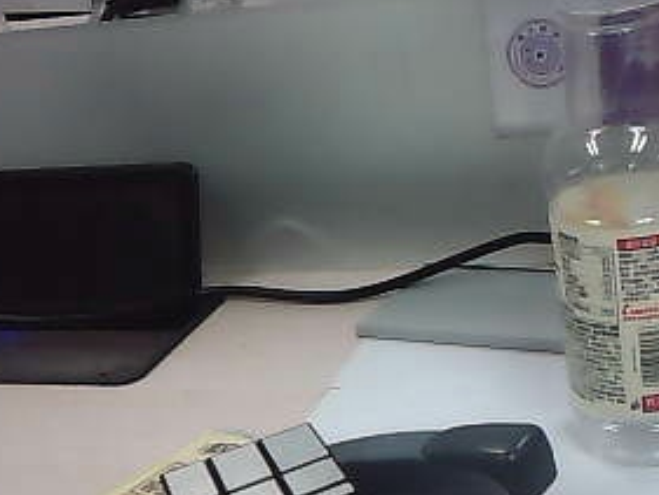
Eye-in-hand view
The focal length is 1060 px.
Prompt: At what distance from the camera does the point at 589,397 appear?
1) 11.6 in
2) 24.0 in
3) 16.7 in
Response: 3)

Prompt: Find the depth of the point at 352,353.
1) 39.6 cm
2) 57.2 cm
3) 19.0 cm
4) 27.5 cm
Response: 2)

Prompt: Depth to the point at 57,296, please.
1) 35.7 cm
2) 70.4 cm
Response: 2)

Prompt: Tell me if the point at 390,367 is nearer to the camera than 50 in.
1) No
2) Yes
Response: 2)

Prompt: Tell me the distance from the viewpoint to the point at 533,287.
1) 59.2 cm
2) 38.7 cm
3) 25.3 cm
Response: 1)

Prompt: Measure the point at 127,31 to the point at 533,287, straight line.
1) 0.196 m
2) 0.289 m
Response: 2)

